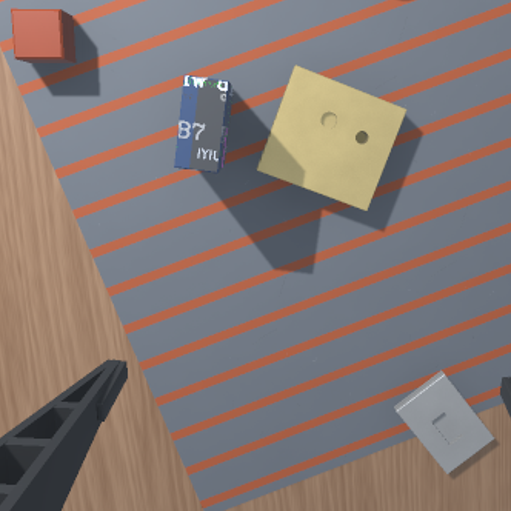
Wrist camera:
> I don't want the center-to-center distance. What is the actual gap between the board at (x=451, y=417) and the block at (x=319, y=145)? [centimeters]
Approximately 15 centimeters.
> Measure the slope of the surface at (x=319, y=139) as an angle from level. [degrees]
Approximately 0°.
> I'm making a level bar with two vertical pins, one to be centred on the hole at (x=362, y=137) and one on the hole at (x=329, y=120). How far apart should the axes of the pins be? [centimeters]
Approximately 3 centimeters.
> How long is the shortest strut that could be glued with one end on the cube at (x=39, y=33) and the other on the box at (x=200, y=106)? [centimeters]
Approximately 9 centimeters.
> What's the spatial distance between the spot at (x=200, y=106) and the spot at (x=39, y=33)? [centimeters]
Approximately 14 centimeters.
